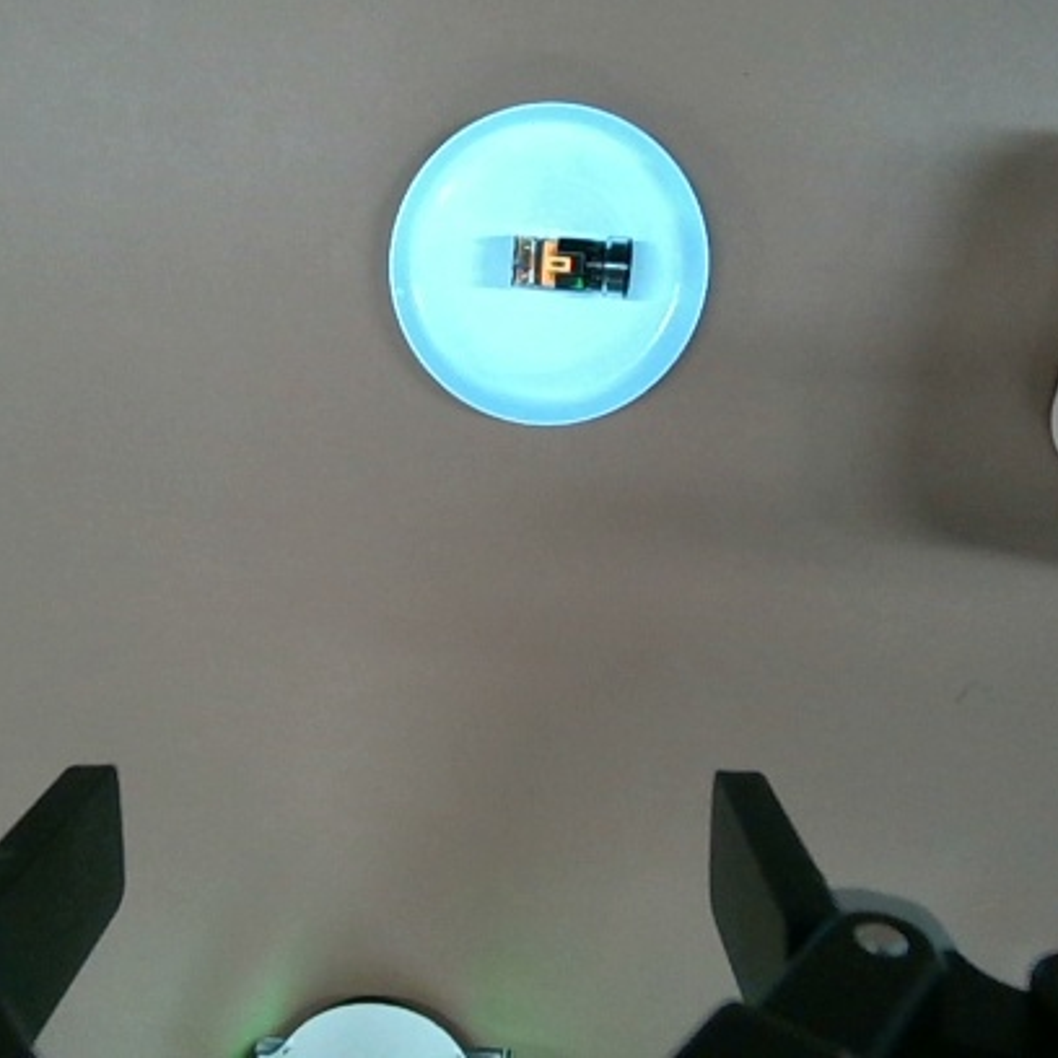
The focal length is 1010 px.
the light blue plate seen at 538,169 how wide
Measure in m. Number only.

0.185

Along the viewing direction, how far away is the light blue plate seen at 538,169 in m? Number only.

0.586

